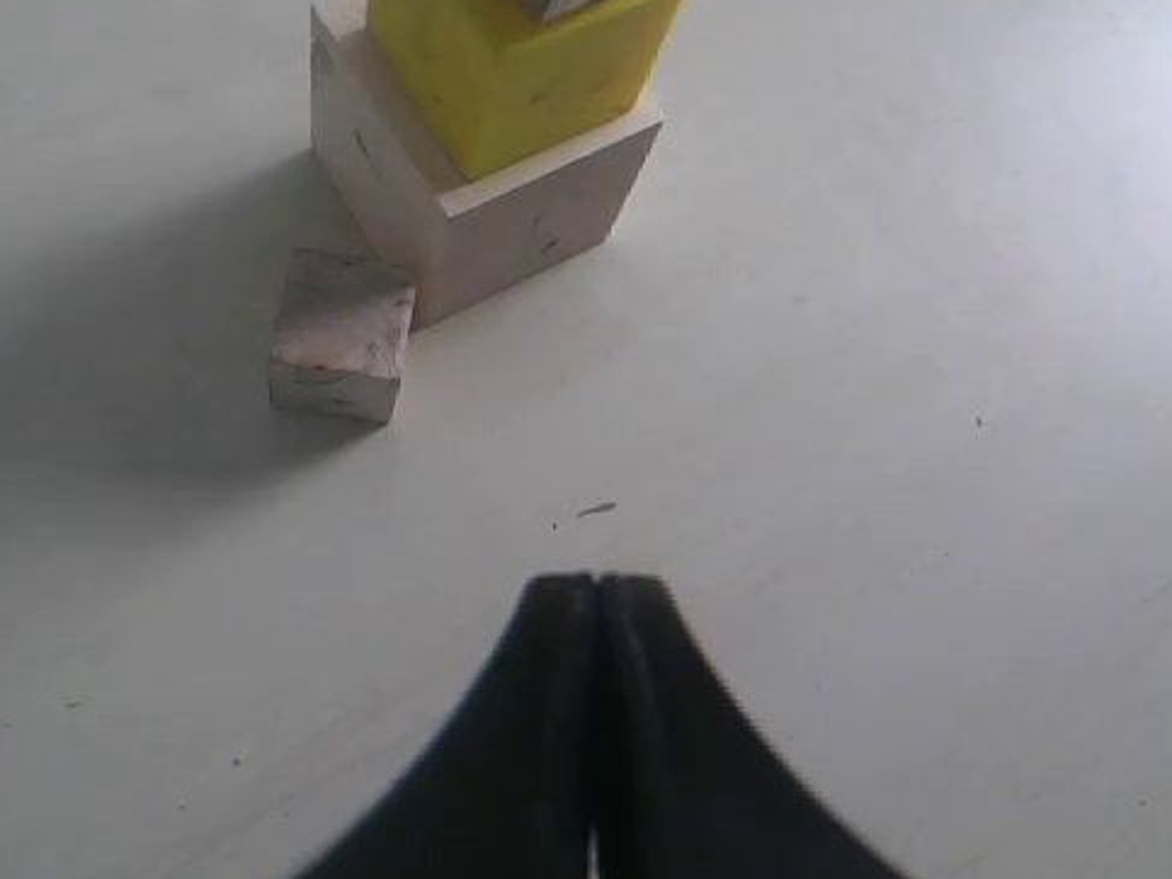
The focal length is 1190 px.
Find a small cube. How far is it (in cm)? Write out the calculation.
Position in the image: (343, 321)
Edge pixels: (328, 414), (354, 258)
Size in pixels = √((354 − 328)² + (414 − 258)²) = 158 px
Real size ≈ 5.1 cm
Depth = focal length × real size / size in pixels = 1190 × 5.1 / 158 = 38.4 cm
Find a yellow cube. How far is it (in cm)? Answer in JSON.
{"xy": [505, 86], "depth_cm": 30.6}
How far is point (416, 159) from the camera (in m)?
0.344
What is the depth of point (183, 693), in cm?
34.7
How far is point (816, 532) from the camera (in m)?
0.409
